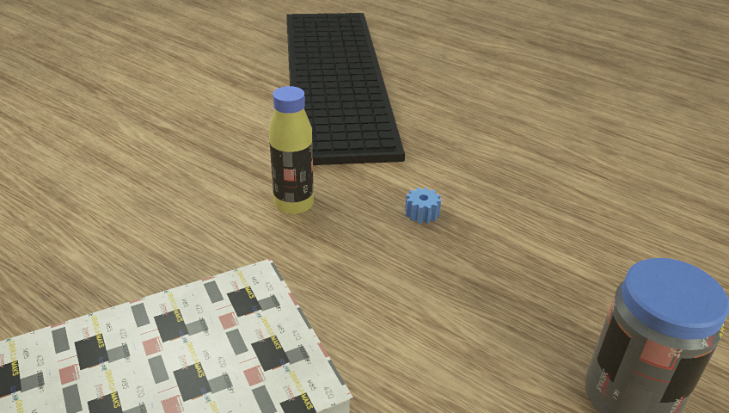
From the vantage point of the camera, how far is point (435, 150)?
80.3 cm

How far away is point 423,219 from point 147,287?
0.28 metres

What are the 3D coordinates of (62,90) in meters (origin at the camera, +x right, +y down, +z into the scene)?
(-0.409, -0.157, 0.896)

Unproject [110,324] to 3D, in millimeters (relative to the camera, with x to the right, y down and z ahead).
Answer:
(-201, 93, 523)

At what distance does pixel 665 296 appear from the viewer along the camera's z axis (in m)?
0.44

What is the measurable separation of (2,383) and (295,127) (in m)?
0.32

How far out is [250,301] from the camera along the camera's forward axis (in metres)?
0.55

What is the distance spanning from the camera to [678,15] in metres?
1.18

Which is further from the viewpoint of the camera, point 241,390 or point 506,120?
point 506,120

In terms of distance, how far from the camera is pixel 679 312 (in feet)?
1.42

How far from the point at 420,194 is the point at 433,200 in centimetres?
1.7

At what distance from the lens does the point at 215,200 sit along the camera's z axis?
2.331ft

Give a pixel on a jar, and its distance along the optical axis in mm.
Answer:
[656,338], 438 mm

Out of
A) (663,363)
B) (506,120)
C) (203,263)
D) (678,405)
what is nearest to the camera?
(663,363)

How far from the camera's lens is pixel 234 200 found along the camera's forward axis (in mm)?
711

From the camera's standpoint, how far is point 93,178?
2.417 ft

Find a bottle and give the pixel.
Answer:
(291, 151)

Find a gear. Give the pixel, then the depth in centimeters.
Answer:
[422,205], 68.0 centimeters

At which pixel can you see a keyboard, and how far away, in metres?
[342,89], 0.884 metres

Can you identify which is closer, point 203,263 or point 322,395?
point 322,395

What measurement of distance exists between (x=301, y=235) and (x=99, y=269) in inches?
7.62
